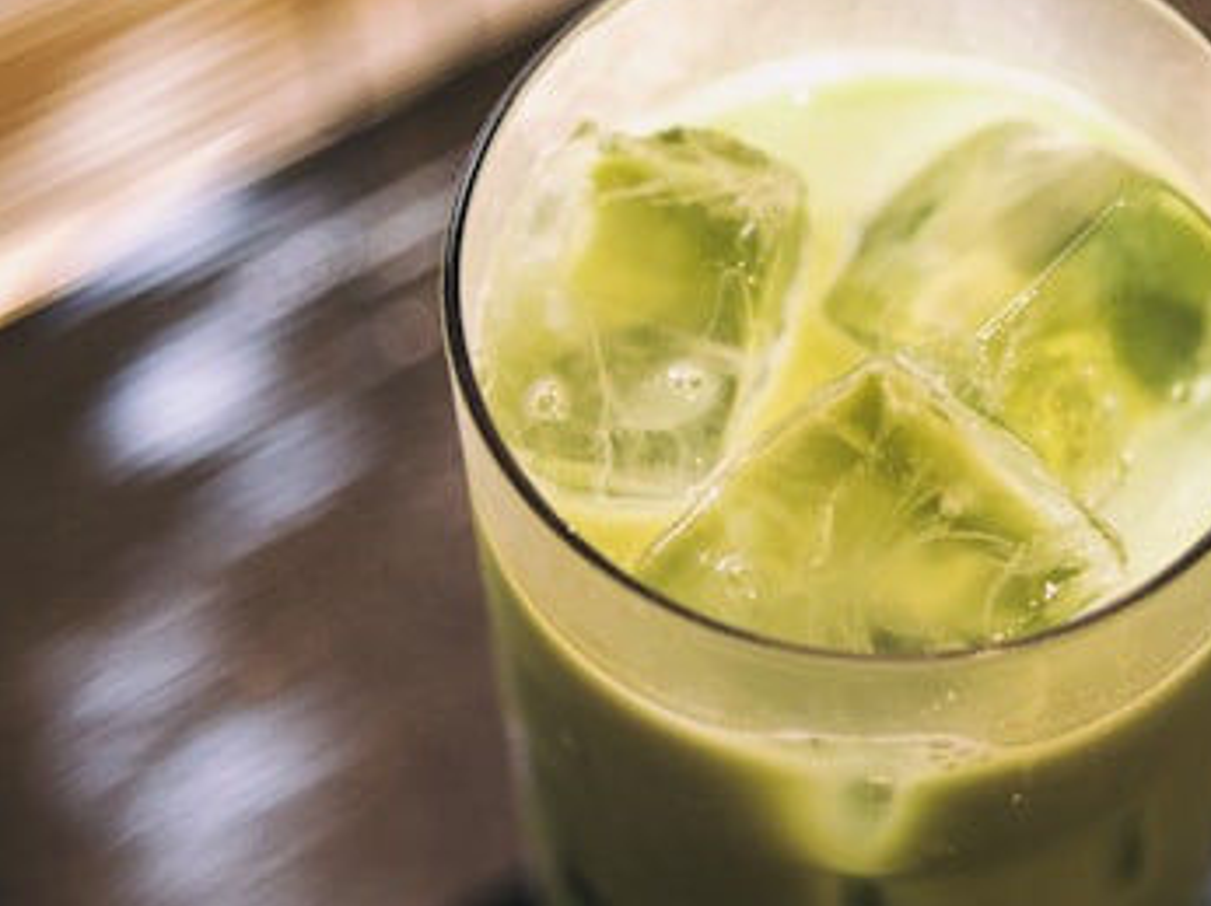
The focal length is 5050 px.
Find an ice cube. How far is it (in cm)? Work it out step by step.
Pixel: (887, 526)
Edge pixels: (666, 529), (1107, 533)
Apparent size = √((1107 − 666)² + (533 − 529)²) = 441 px
Physical size ≈ 3.6 cm
Depth = focal length × physical size ÷ apparent size = 5050 × 3.6 ÷ 441 = 41.2 cm
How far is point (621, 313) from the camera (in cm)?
42.1
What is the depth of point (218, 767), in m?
0.503
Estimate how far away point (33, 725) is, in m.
0.502
